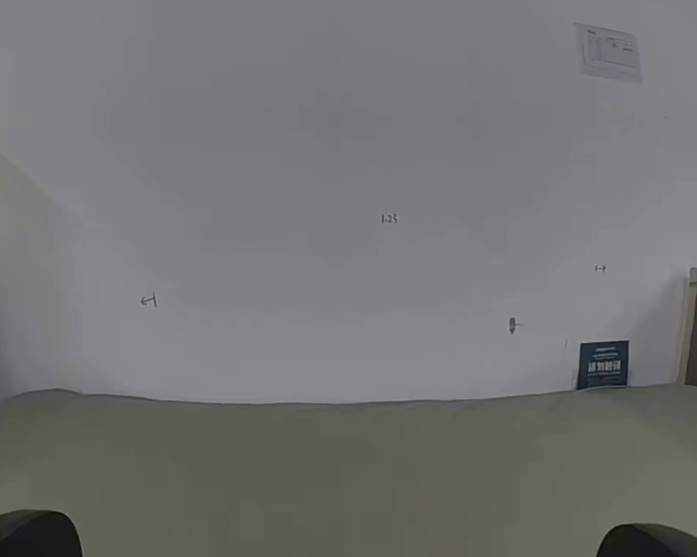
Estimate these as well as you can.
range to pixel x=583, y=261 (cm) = 115.9
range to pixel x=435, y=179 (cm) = 112.8
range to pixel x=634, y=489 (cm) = 63.1
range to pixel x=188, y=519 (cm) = 61.2
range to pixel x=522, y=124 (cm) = 111.7
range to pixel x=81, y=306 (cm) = 113.9
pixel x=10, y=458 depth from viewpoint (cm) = 72.4
